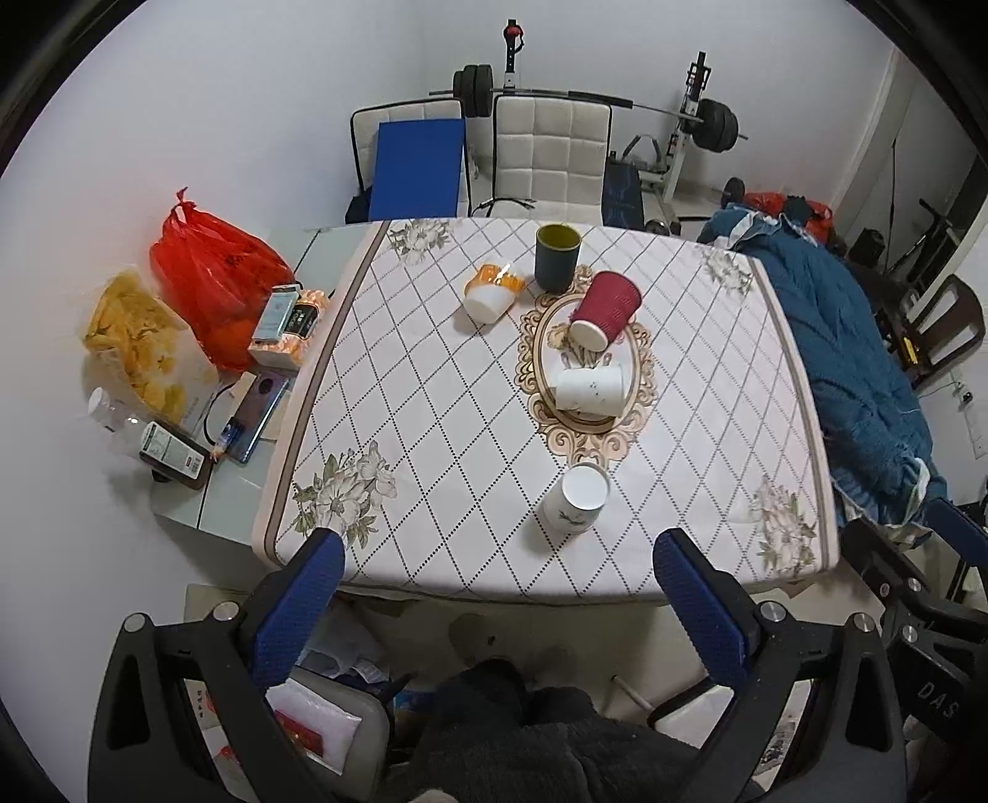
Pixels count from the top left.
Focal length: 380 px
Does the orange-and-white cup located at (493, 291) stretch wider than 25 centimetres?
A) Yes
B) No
B
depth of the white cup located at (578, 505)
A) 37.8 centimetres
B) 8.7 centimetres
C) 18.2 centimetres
A
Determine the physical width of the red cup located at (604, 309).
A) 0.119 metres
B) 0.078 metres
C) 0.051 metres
B
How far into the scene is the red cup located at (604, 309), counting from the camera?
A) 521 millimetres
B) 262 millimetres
A
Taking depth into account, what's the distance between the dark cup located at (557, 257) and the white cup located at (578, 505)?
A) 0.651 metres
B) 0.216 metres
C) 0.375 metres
C
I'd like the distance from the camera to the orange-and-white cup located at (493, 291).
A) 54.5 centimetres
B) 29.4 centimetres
A
